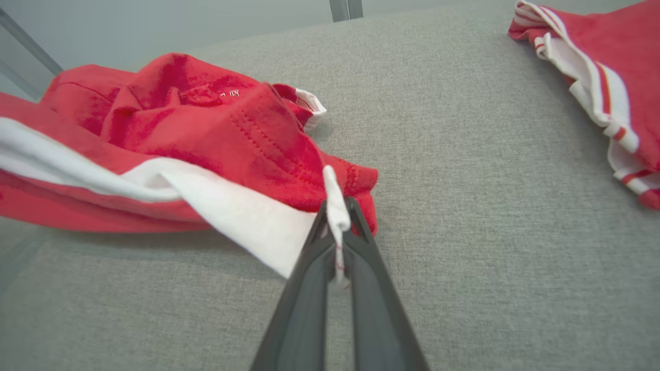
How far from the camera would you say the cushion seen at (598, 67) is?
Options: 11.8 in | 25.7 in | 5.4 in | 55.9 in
5.4 in
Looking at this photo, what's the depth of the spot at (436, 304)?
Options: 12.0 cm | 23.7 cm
12.0 cm
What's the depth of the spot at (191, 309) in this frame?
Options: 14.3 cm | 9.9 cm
14.3 cm
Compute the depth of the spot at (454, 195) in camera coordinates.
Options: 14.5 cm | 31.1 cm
14.5 cm
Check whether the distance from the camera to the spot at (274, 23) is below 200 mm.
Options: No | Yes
No
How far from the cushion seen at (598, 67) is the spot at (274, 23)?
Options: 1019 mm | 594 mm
594 mm
